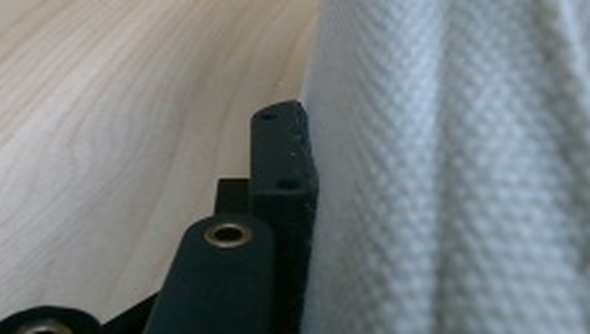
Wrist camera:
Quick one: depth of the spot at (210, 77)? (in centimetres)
about 24.5 centimetres

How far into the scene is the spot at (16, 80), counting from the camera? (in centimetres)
about 21.9 centimetres

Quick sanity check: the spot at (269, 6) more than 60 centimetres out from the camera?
no

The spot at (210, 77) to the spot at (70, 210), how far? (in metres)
about 0.085 metres

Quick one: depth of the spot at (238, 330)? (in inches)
about 2.4 inches

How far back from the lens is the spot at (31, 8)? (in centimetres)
about 23.9 centimetres

